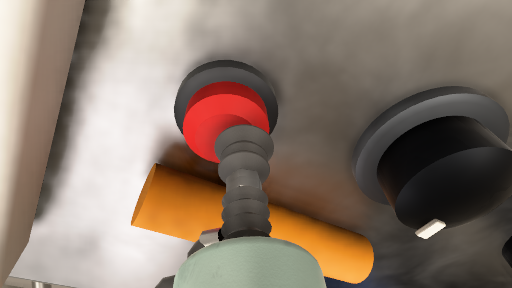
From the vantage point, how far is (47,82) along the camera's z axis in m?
0.11

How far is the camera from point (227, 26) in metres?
0.13

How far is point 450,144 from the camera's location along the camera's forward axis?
14.2 cm

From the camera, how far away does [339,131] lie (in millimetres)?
171

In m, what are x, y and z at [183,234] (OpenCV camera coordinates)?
(-0.040, 0.049, 0.163)

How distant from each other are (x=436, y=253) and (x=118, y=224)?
26.6 cm

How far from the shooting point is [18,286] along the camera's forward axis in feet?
6.08

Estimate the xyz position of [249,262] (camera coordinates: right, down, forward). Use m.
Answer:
(-0.001, 0.026, 0.065)

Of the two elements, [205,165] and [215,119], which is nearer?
[215,119]

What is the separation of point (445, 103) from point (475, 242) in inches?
6.92

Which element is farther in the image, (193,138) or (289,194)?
(289,194)

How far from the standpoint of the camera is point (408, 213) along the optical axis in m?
0.16

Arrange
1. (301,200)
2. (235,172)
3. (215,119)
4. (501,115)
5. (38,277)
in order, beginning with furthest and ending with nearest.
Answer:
1. (38,277)
2. (301,200)
3. (501,115)
4. (215,119)
5. (235,172)

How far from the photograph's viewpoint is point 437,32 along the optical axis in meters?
0.14

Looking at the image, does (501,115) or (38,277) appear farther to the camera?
(38,277)

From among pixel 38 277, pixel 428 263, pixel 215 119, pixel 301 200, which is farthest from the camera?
pixel 428 263

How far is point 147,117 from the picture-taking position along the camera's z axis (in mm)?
157

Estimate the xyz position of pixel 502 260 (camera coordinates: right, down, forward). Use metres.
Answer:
(0.232, 0.110, 0.281)

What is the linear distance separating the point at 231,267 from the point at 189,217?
0.329ft

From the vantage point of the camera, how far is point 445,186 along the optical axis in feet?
0.47

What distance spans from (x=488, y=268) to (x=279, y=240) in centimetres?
32.4

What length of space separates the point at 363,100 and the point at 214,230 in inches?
4.27

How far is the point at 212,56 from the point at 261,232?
8.7 centimetres
